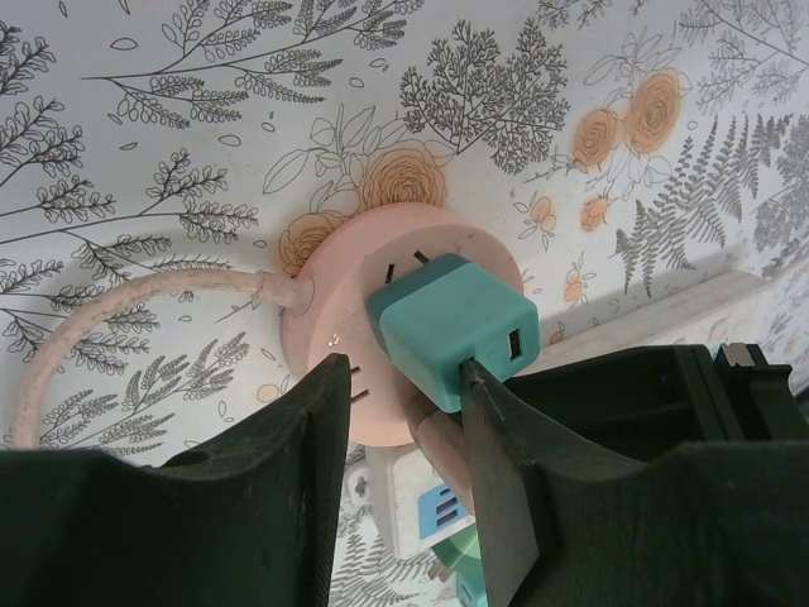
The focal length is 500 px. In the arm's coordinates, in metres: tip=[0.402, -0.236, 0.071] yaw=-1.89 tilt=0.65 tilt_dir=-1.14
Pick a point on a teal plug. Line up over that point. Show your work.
Teal plug: at (453, 316)
Spot straight below the gripper: (396, 359)
Offset right in the image ≈ 0.014 m
Offset up in the image ≈ 0.015 m
Image right, in the arm's axes = (cos(yaw), sin(yaw)) = (cos(-1.89), sin(-1.89)) = (-0.314, -0.949)
Image up, in the arm's axes = (-sin(yaw), cos(yaw)) = (0.949, -0.314)
Move = offset right · image right + offset up · image up = 0.014 · (-0.314, -0.949) + 0.015 · (0.949, -0.314) = (0.010, -0.018) m
New position = tip + move = (0.402, -0.236) + (0.010, -0.018) = (0.412, -0.254) m
Distance to move = √(0.010² + (-0.018)²) = 0.021 m
Lined up already (within 0.02 m)? 0.021 ≥ 0.02, so no
